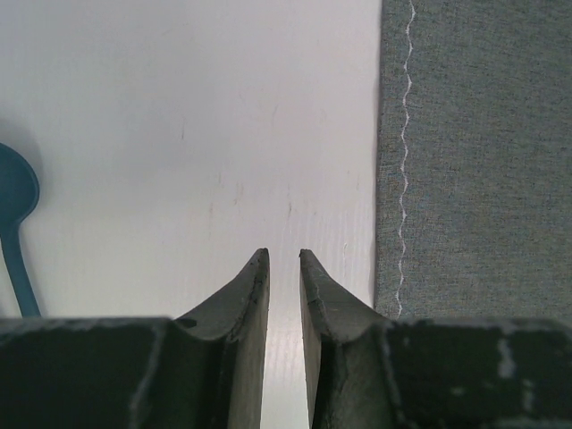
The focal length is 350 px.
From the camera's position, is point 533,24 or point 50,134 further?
point 533,24

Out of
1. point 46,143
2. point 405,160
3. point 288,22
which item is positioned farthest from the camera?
point 405,160

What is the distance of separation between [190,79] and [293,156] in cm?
7.5

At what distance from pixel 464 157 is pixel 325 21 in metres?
0.137

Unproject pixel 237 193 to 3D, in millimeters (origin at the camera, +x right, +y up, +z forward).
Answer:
(-31, 13, 213)

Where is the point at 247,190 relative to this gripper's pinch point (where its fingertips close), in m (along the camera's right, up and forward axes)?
(-0.023, 0.034, 0.065)

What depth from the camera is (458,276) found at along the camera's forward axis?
26.3 centimetres

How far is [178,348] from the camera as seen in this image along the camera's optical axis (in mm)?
38

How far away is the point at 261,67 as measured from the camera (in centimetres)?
21.0

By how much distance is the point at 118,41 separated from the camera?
188mm

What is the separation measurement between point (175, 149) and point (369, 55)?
0.139 metres

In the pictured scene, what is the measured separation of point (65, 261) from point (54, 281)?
0.013 metres

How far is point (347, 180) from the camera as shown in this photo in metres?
0.232

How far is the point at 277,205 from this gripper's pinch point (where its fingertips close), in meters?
0.075

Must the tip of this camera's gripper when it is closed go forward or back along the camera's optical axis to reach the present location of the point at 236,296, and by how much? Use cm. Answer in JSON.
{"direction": "back", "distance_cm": 5.6}

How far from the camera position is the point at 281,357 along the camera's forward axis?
23.1cm

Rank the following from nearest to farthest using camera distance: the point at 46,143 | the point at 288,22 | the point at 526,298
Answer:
the point at 46,143 < the point at 288,22 < the point at 526,298

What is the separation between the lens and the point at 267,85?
21.2cm

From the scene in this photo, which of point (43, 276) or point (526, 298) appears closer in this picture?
point (43, 276)

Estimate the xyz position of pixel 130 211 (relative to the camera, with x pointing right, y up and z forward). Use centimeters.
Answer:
(-9.0, 0.2, 19.8)

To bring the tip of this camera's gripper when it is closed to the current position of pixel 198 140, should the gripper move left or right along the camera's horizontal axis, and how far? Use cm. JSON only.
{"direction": "left", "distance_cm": 5.1}

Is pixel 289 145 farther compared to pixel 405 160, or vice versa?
pixel 405 160

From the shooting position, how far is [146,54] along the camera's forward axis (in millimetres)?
192

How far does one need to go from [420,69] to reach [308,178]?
0.361 feet

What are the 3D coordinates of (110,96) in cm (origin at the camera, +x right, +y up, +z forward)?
(-9.8, 6.5, 19.0)

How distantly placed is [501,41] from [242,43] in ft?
0.632

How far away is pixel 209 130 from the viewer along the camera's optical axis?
0.205 meters
